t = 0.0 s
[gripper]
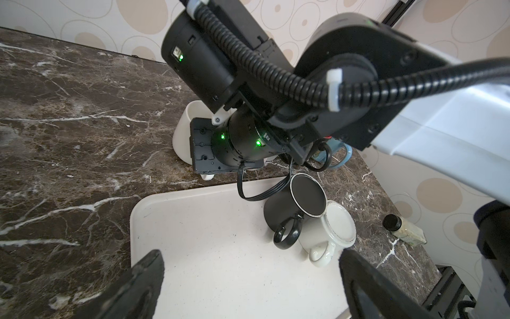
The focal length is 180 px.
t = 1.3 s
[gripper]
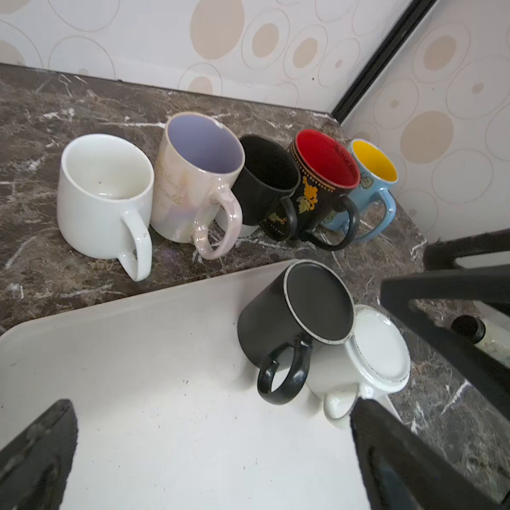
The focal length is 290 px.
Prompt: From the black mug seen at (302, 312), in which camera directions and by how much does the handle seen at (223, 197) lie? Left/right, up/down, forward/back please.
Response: 6.8 cm to the left; 10.0 cm up; 3.4 cm forward

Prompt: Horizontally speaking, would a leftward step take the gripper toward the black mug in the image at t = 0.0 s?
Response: no

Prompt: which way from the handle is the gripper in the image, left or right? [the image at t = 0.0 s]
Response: left

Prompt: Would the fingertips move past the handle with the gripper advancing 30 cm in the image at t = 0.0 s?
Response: yes

